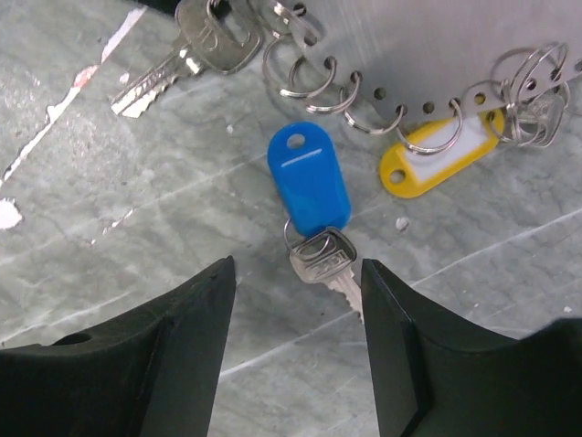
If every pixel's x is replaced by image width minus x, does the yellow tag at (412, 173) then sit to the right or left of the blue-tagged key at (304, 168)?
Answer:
left
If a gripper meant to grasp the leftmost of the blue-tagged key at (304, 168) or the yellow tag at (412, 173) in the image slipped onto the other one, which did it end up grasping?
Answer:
the yellow tag
